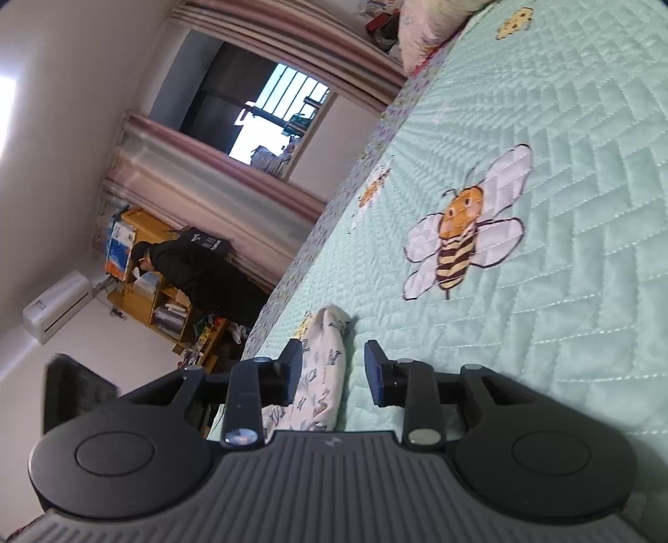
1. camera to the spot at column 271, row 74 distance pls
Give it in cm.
Approximately 267.9 cm
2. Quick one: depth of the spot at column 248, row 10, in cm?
Approximately 171.5 cm
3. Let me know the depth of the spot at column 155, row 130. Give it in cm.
Approximately 214.5 cm
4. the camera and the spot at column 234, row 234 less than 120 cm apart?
Nope
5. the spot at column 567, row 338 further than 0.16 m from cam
Nope
